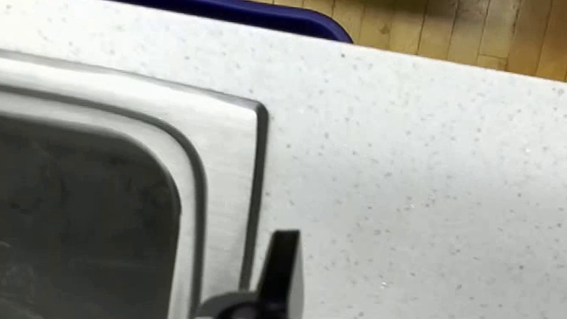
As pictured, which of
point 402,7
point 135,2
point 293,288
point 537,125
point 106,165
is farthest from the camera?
point 402,7

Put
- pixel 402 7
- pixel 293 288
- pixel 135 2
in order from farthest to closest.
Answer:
pixel 402 7 → pixel 135 2 → pixel 293 288

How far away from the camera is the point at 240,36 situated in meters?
0.381

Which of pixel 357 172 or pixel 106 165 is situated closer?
pixel 357 172

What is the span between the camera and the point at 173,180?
401mm

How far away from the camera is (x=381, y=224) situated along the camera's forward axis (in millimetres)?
385

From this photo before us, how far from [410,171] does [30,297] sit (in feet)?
1.195

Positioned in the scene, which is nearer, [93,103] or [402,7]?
[93,103]

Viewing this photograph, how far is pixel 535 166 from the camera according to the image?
14.37 inches

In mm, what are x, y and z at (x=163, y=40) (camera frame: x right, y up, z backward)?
(-71, 71, -388)

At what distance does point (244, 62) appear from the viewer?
0.383 meters

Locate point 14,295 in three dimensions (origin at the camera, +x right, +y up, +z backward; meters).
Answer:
(-0.231, -0.119, -0.562)

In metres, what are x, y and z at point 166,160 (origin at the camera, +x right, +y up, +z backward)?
(-0.072, -0.001, -0.401)

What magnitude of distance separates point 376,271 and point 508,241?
0.280 feet

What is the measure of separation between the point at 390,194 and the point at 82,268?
29.2cm

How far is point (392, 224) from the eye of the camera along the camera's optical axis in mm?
384

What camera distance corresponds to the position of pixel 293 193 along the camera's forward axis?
39.1 cm

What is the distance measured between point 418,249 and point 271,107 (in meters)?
0.128

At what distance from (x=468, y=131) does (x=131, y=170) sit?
27.1 cm

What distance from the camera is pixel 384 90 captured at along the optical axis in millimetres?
372

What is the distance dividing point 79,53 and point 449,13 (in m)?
0.961

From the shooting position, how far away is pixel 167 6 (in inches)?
31.28

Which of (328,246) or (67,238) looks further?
(67,238)
